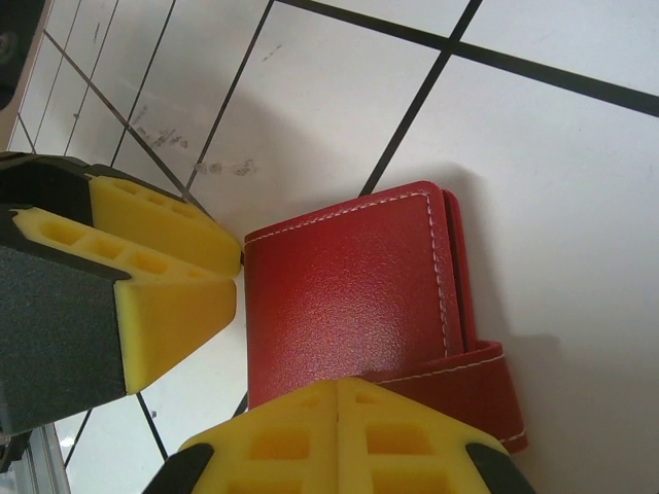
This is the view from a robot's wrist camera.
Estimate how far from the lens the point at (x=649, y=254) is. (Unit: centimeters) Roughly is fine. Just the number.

8

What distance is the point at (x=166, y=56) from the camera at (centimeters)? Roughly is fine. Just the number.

24

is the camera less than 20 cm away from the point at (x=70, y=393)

yes

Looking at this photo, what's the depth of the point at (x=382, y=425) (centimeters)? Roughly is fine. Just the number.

7

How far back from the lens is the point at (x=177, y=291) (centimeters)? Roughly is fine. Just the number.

11

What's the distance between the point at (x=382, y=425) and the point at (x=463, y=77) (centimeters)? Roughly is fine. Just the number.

10

